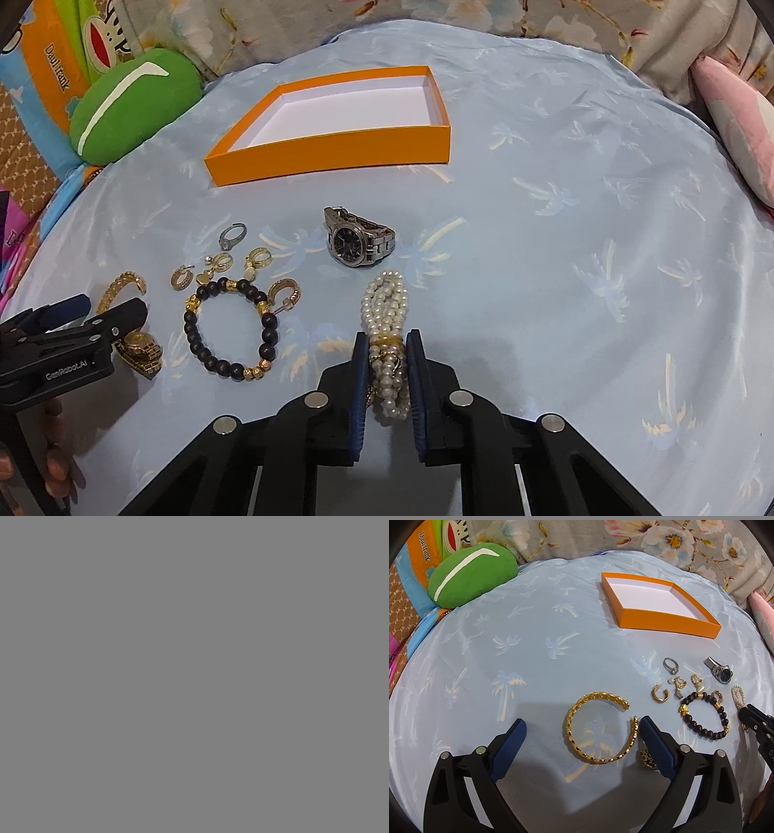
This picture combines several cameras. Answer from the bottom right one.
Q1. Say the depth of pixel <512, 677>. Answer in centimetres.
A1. roughly 14.4 cm

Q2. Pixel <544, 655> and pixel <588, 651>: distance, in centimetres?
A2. roughly 4.9 cm

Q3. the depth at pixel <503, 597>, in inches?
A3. roughly 11.2 in

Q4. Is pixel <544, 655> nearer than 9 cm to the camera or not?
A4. no

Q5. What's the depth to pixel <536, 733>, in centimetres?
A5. roughly 11.0 cm

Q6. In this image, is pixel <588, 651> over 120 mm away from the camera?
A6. yes

